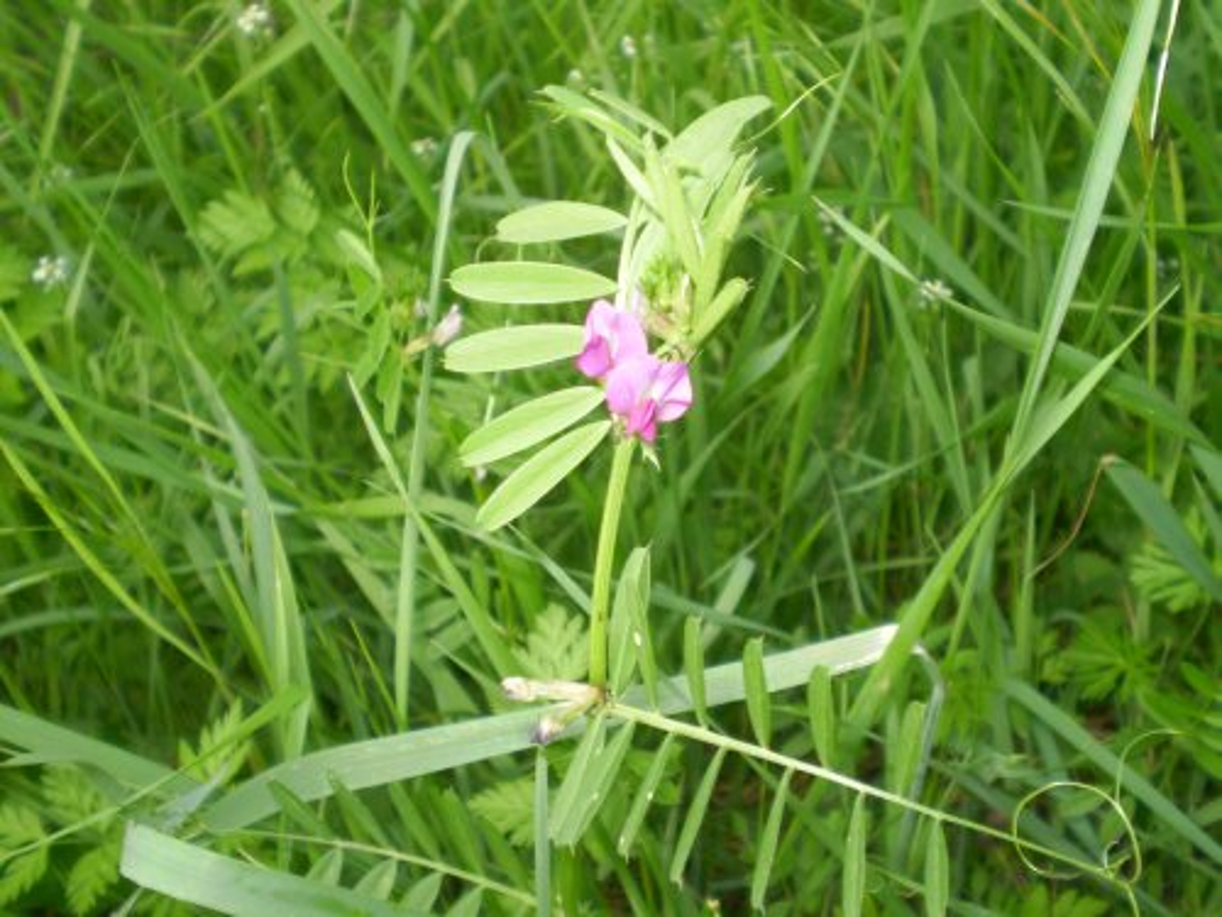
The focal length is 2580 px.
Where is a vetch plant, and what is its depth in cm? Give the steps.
Pixel: (619, 326)
Opposite edges: (546, 732), (702, 116)
Span in the image = sqrt((702 - 546)^2 + (732 - 116)^2) = 635 px
Physical span ≈ 9.5 cm
Distance from the camera = focal length * physical span / span in the image = 2580 * 9.5 / 635 = 38.6 cm
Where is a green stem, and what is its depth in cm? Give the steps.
Pixel: (607, 561)
Opposite edges: (592, 683), (621, 441)
Span in the image = sqrt((621 - 592)^2 + (683 - 441)^2) = 244 px
Physical span ≈ 3.8 cm
Distance from the camera = focal length * physical span / span in the image = 2580 * 3.8 / 244 = 40.2 cm
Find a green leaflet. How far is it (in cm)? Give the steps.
Pixel: (529, 282)
Opposite edges: (450, 279), (614, 287)
Span in the image = sqrt((614 - 450)^2 + (287 - 279)^2) = 164 px
Physical span ≈ 2.5 cm
Distance from the camera = focal length * physical span / span in the image = 2580 * 2.5 / 164 = 39.3 cm
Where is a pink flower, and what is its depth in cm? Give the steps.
Pixel: (648, 394)
Opposite edges: (607, 404), (690, 380)
Span in the image = sqrt((690 - 607)^2 + (404 - 380)^2) = 86 px
Physical span ≈ 1.3 cm
Distance from the camera = focal length * physical span / span in the image = 2580 * 1.3 / 86 = 39.0 cm
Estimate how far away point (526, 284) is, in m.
0.40
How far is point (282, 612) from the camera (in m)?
0.49
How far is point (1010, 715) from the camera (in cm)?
56.0
